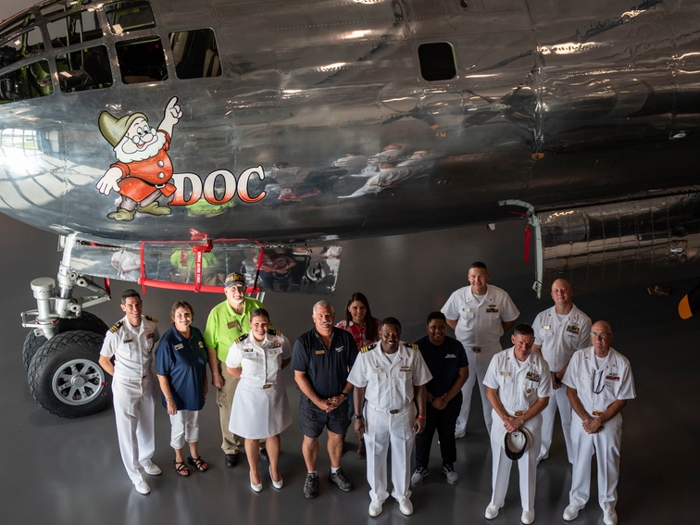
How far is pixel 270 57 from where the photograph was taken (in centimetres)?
813

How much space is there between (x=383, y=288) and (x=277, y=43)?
14.3 feet

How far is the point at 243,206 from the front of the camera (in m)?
8.42

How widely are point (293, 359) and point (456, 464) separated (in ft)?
6.41

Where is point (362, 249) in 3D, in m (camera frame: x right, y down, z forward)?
(0.18, -0.19, 12.94)

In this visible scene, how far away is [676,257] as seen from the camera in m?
9.48

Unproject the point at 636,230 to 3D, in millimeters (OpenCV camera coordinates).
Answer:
(3021, -342, 9297)

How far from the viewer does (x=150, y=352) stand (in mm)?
7805

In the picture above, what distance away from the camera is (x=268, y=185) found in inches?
328

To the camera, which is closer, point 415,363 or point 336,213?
point 415,363

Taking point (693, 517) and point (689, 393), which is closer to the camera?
point (693, 517)

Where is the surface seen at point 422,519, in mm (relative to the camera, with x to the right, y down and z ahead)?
(612, 2165, 7456)

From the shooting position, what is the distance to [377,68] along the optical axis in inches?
327

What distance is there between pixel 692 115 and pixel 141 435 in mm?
6243

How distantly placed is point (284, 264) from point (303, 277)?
0.23 metres

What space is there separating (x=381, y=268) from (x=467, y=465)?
4.46 metres

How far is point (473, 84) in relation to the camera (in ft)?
27.7

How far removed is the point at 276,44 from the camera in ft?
26.8

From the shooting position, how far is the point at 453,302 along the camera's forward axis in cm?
851

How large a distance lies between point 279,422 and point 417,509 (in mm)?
1395
